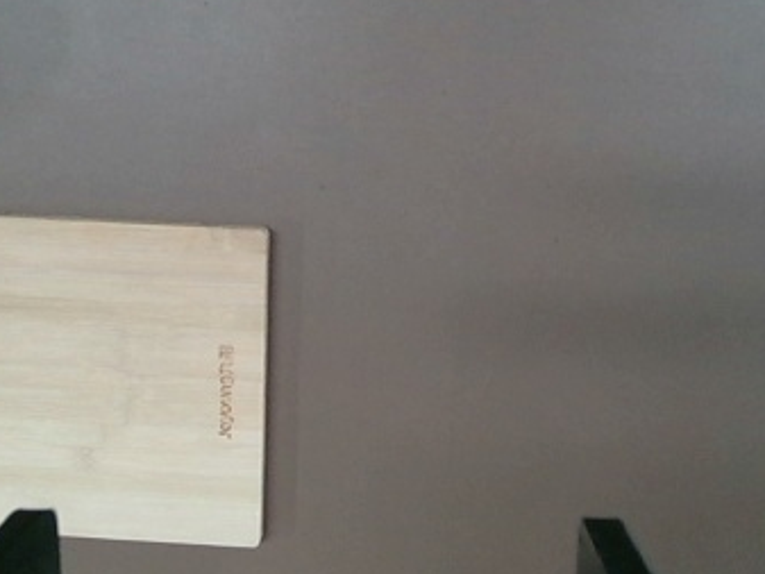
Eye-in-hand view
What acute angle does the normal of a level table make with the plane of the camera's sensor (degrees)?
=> 77
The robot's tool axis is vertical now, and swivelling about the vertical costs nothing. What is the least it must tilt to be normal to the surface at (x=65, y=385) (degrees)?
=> 0
